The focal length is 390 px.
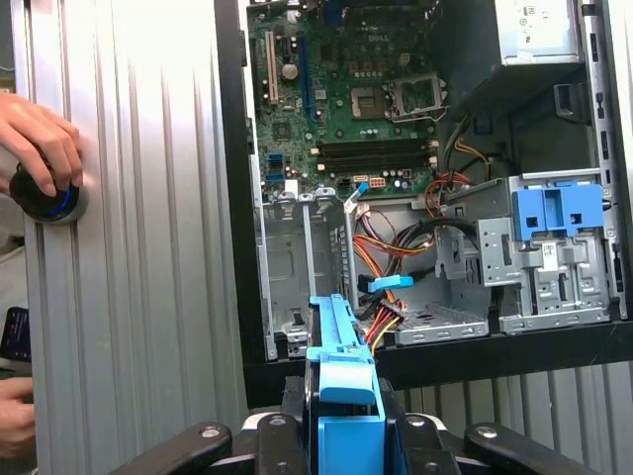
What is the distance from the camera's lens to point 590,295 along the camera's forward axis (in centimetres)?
35.6

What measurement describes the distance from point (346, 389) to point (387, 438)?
0.018 meters

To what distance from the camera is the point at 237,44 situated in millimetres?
324

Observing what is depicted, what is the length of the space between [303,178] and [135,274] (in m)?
0.238

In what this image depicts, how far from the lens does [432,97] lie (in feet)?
1.582

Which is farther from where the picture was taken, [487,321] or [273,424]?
[487,321]

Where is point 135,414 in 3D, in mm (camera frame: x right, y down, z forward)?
(-222, 210, 474)

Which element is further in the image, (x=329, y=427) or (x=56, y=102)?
(x=56, y=102)

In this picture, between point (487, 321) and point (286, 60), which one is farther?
point (286, 60)

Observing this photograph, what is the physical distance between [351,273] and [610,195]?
25.0cm

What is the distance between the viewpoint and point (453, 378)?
1.086 feet

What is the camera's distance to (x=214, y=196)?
0.493 m

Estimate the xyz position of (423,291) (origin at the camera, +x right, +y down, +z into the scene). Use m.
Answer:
(0.139, 0.063, 0.506)

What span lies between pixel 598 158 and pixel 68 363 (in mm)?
612

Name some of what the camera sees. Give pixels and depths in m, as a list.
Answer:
- round black knob [48,203]: 0.435 m

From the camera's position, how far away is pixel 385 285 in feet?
1.025

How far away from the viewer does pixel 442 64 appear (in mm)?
479

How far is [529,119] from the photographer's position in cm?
47.5
